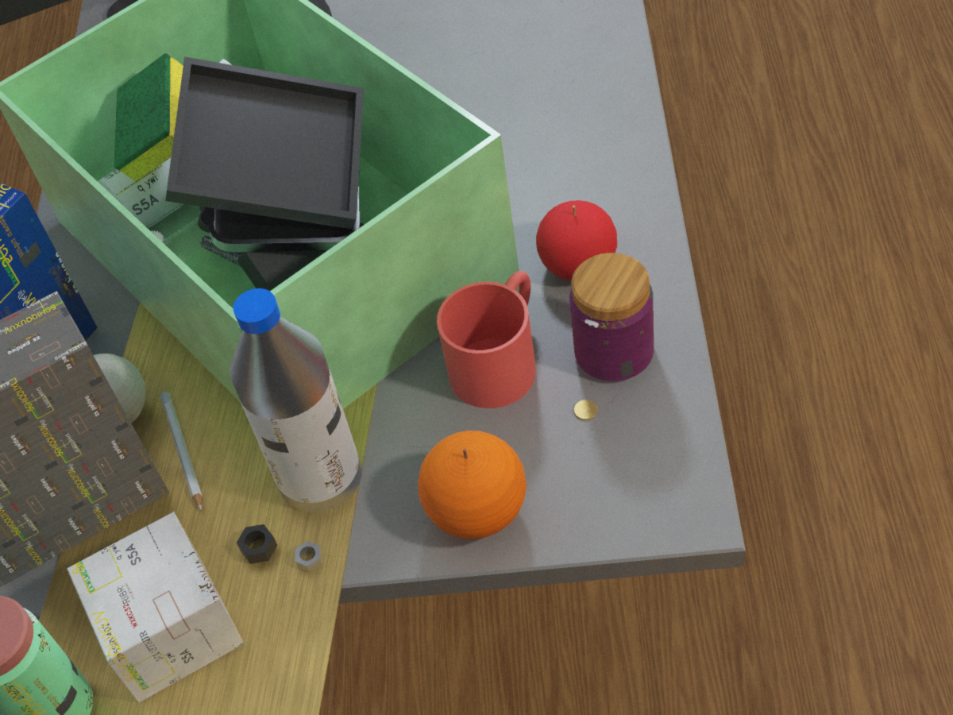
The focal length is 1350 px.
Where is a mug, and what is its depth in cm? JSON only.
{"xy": [488, 328], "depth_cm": 115.2}
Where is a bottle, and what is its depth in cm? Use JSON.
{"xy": [293, 407], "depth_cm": 96.8}
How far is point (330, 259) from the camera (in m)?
1.017
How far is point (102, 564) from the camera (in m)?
0.986
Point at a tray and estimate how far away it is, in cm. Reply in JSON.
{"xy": [266, 144], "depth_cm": 111.3}
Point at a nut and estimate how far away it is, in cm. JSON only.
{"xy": [252, 536], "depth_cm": 106.4}
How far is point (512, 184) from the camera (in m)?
1.277
